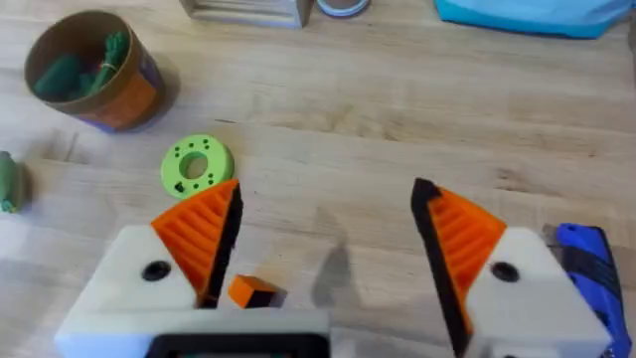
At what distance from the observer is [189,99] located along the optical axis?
51.6cm

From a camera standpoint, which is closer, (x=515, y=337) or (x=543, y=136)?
(x=515, y=337)

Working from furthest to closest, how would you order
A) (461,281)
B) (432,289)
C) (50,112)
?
(50,112)
(432,289)
(461,281)

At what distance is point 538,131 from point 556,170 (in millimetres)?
52

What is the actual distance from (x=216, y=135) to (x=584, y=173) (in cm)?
45.4

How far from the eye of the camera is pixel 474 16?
485mm

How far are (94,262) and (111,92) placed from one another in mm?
209

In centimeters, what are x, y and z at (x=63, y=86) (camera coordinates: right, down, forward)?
(-32.2, -10.8, 45.1)

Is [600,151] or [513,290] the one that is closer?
[513,290]

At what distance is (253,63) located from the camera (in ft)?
1.721

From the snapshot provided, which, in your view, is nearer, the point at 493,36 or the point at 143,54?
the point at 143,54

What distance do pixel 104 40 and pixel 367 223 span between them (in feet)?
1.389

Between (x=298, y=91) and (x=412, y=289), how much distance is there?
11.47 inches

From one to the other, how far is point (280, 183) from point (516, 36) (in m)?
0.372

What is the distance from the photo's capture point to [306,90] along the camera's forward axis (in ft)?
1.636

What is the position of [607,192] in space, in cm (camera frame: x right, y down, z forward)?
(32.1, 2.2, 40.8)

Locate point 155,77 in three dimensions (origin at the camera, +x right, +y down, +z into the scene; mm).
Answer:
(-223, -129, 487)

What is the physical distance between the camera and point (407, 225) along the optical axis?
0.422 meters

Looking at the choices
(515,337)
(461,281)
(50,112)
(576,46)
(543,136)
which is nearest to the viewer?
(515,337)

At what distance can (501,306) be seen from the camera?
0.105 meters

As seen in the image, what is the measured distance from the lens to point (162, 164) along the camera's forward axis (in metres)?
0.464

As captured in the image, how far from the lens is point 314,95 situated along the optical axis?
495 mm

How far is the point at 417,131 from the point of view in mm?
460
